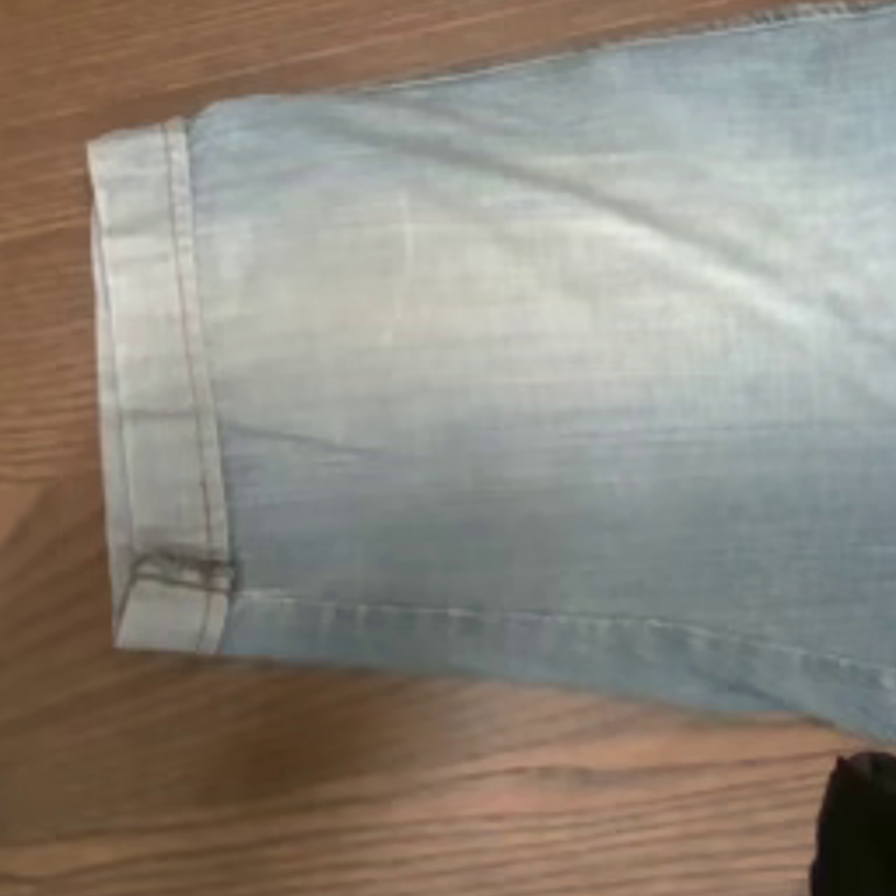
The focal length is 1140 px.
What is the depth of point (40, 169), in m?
0.42
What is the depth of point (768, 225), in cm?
40.4
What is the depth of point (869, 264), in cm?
40.0
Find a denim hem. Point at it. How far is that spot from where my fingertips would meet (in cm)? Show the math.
Where the fingertips would meet: pixel (275, 793), depth ≈ 9.5 cm
Denim hem: pixel (166, 533), depth ≈ 40.7 cm
Forward = object depth - fingertip depth = 40.7 - 9.5 = 31.2 cm
Right of the fingertips ≈ -4.2 cm
Down from the fingertips ≈ 1.7 cm
Distance = √(forward² + right² + down²) = √(31.2² + (-4.2)² + 1.7²) = 31.5 cm
